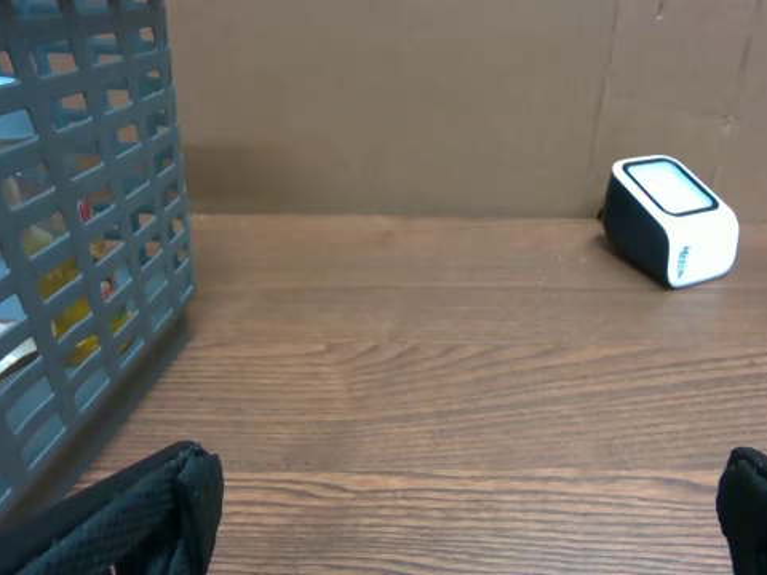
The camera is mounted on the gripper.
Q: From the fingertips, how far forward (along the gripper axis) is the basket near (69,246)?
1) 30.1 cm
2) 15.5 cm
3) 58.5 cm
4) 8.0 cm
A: 2)
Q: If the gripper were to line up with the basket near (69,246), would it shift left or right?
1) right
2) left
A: 2)
